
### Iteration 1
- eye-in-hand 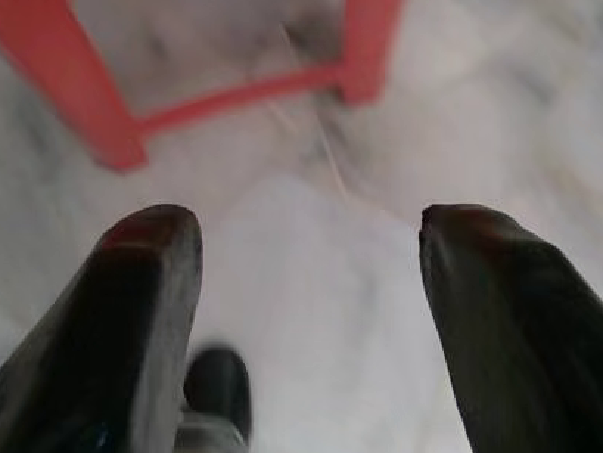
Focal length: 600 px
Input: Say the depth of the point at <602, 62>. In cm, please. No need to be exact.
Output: 71 cm.
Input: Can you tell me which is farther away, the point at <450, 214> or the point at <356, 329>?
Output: The point at <356, 329>.
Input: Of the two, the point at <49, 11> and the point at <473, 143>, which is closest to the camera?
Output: The point at <49, 11>.
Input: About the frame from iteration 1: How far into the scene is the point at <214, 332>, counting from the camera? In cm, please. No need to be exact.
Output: 67 cm.
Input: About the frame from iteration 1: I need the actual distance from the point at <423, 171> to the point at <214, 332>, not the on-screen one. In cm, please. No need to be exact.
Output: 30 cm.

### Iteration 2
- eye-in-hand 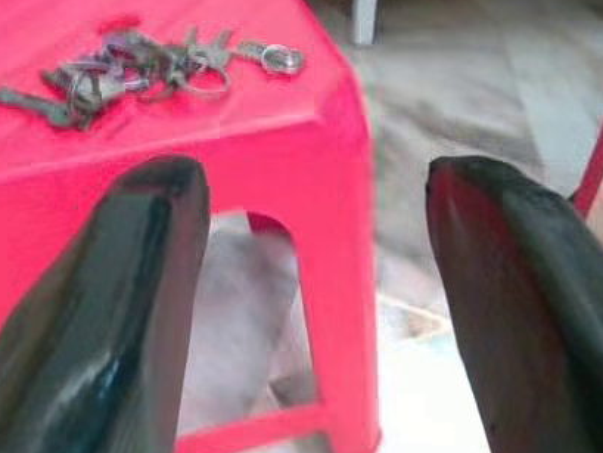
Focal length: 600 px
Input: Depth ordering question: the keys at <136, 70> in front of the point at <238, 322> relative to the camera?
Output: Yes.

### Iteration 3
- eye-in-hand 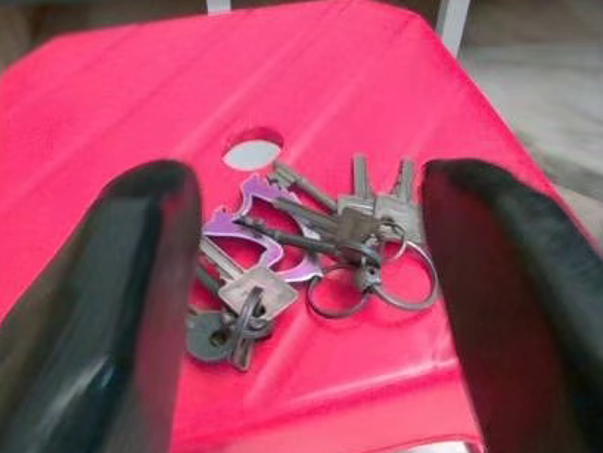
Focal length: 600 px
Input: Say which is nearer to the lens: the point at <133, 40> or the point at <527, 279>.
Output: The point at <527, 279>.

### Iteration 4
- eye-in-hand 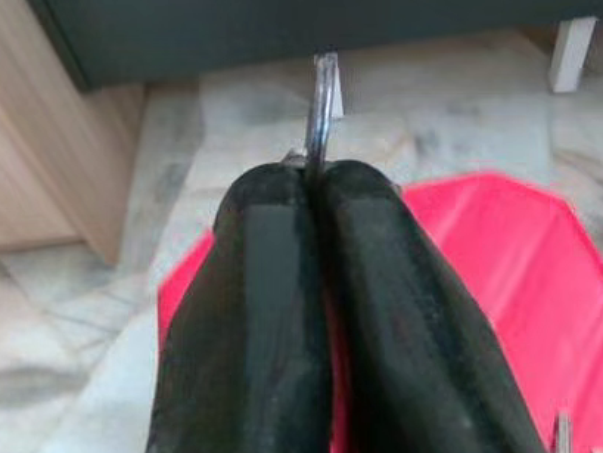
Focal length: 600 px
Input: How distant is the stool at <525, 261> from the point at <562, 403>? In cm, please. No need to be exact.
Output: 8 cm.
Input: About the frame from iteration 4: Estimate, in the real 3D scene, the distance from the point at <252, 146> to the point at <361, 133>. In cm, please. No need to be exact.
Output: 19 cm.

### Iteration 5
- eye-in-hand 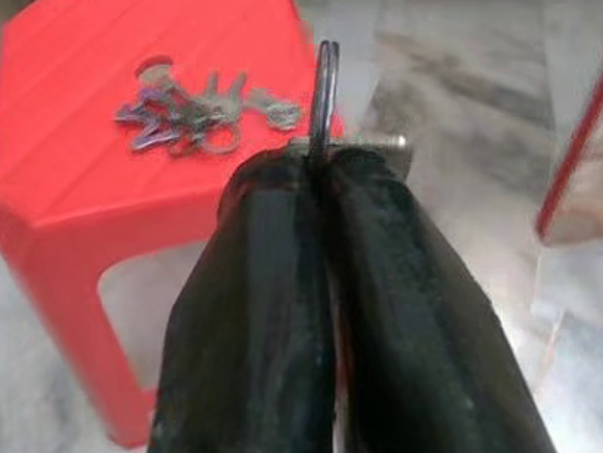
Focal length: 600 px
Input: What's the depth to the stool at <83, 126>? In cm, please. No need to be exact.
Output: 44 cm.
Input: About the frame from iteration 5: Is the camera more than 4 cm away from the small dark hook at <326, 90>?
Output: Yes.

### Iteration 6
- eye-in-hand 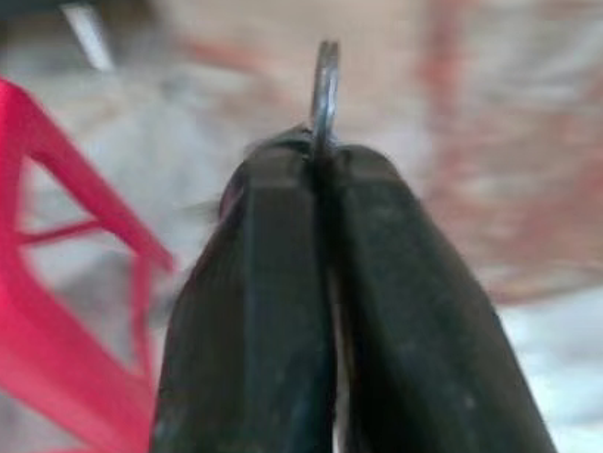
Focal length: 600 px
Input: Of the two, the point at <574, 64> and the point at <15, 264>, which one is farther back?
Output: The point at <15, 264>.
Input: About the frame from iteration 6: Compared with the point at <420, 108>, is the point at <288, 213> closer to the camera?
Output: Yes.
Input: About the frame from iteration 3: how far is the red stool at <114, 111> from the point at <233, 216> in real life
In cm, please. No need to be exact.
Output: 11 cm.
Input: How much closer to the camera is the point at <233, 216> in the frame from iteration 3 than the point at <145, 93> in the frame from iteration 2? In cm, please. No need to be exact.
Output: 7 cm.
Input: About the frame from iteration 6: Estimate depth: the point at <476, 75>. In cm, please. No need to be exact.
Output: 34 cm.
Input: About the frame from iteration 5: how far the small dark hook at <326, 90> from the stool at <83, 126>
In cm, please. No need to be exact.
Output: 39 cm.
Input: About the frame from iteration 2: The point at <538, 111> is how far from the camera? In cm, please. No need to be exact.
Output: 103 cm.
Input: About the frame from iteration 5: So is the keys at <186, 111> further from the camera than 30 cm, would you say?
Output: Yes.
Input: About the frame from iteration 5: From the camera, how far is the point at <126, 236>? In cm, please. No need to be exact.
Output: 42 cm.
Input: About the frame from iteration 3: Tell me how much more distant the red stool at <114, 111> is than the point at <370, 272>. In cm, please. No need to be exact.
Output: 7 cm.
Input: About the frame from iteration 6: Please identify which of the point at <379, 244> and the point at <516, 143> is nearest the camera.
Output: The point at <379, 244>.
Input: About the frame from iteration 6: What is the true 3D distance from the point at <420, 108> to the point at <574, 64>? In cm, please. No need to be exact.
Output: 9 cm.
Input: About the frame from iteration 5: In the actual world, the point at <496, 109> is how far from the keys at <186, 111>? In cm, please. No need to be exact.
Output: 74 cm.
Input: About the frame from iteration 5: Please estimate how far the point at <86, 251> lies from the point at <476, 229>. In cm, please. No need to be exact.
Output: 63 cm.
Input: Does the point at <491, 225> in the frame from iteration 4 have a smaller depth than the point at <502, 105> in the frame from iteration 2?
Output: Yes.
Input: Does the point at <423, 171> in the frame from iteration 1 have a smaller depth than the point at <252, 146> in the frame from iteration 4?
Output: Yes.
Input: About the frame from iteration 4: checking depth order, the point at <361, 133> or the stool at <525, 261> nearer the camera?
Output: The stool at <525, 261>.
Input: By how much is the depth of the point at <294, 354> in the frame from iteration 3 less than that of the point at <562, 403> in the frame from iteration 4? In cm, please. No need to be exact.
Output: 6 cm.
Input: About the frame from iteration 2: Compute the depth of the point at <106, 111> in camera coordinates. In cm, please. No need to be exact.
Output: 33 cm.
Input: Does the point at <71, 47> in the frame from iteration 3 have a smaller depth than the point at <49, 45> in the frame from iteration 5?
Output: Yes.
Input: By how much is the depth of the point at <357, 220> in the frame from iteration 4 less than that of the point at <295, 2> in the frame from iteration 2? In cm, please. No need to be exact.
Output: 34 cm.
